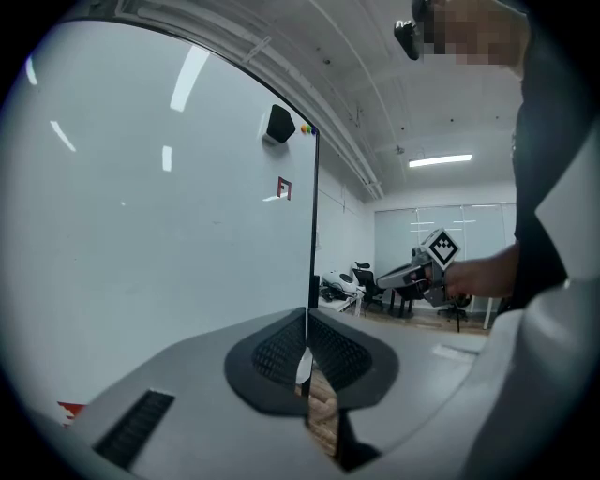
Which one is closer up, the spot at (184, 214) or the spot at (382, 254)? Answer: the spot at (184, 214)
How much distance separates the camera from the spot at (251, 206)? A rough figure will do. Answer: 30 centimetres
How far does the spot at (196, 278) lie from the point of view of this shot? A rough figure will do. Answer: 21 centimetres
Find out if the spot at (229, 217) is farther than 62 centimetres from the camera
Answer yes or no. Answer: no
Now find how far the spot at (251, 206) is from the spot at (226, 172). A rough figure will do. Answer: 9 centimetres
Measure how far the spot at (229, 217) and the spot at (229, 158) are from each other. A rough figure will do. Answer: 12 centimetres
distance from the spot at (196, 278) to the spot at (184, 214)? A rough figure will do. Answer: 11 centimetres
Work out how far the spot at (226, 172) is from the camera's viewpoint. A rough figure will do. Answer: 25 centimetres
